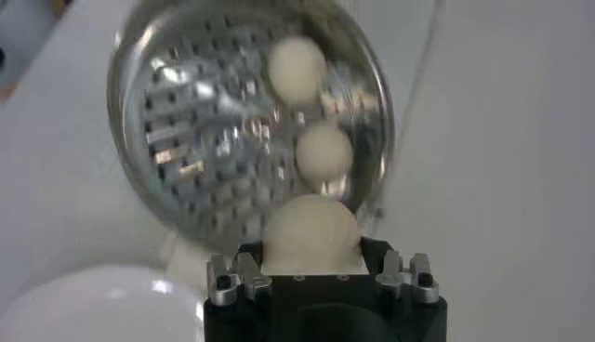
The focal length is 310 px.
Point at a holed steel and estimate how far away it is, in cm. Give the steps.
Pixel: (223, 139)
Endpoints: (111, 126), (393, 126)
Apparent size = 393 − 111 = 282 px
Actual size ≈ 29.3 cm
Depth = focal length × actual size / apparent size = 310 × 29.3 / 282 = 32.2 cm
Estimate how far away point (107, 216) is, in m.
0.413
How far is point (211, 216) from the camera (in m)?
0.337
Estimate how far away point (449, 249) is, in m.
0.464
